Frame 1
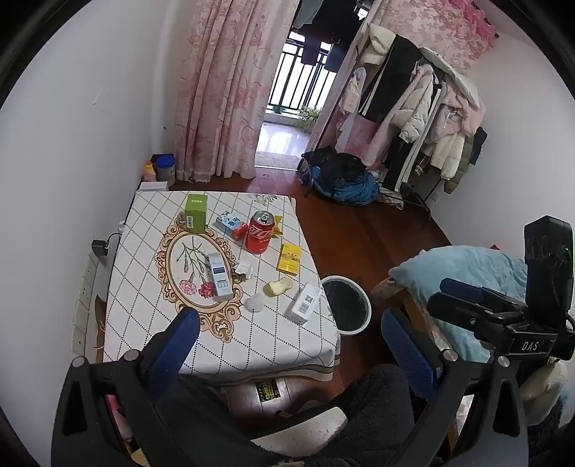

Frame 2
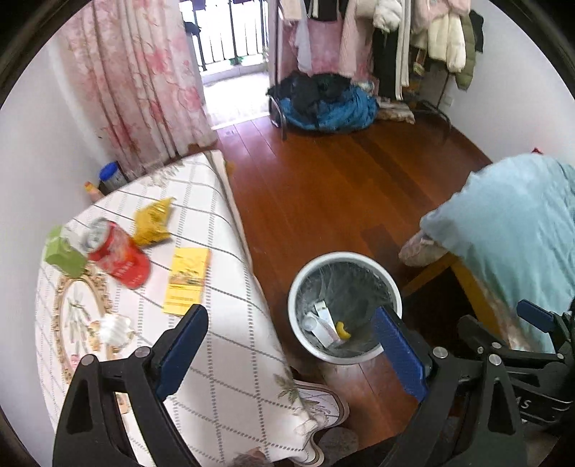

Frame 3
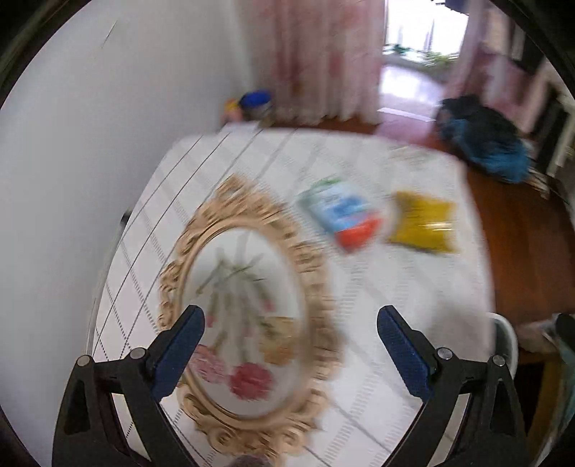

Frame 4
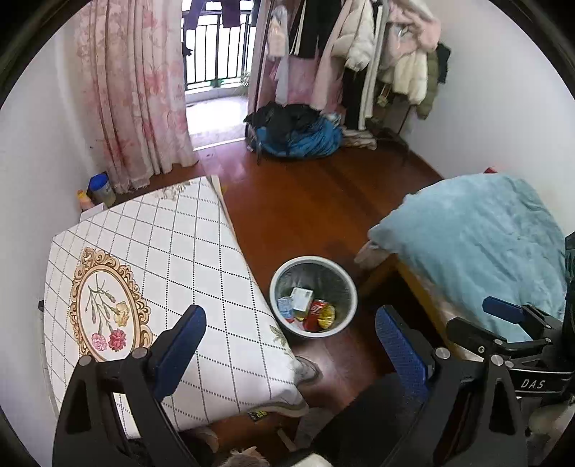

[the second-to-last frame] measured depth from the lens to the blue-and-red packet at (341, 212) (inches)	9.4
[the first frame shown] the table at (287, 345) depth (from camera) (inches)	17.9
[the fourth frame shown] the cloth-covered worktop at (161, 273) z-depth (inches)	15.3
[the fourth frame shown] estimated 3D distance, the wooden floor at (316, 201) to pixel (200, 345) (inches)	39.9
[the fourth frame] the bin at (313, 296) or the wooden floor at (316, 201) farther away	wooden floor
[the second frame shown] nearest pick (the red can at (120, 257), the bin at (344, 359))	red can
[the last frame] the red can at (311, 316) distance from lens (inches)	27.5
